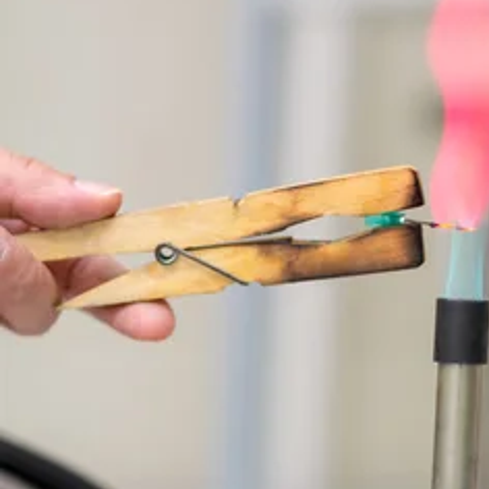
Please estimate the real-world length of the wooden clothespin, taking its longest visible dimension. Answer in inches. Roughly is fine.
Answer:
4 in
